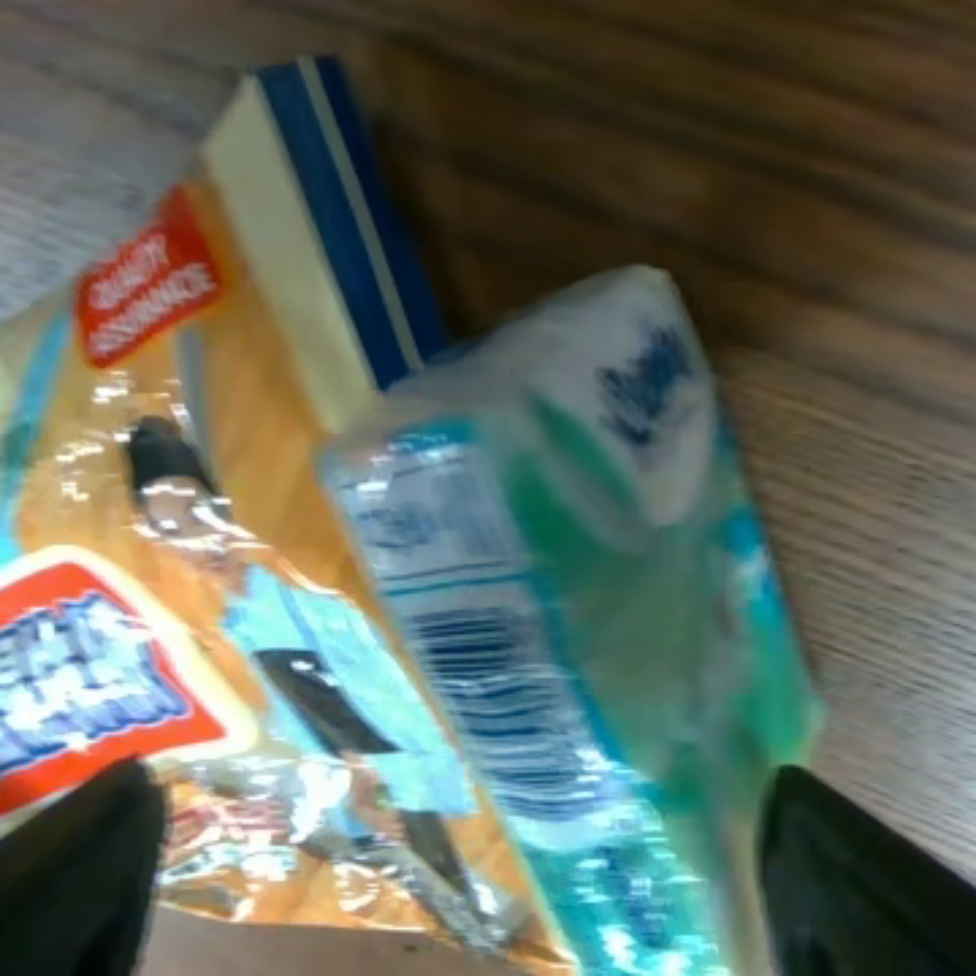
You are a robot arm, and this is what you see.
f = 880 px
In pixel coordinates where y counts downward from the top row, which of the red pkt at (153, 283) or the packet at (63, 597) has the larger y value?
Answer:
The packet.
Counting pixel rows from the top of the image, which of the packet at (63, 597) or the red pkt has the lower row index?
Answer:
The red pkt.
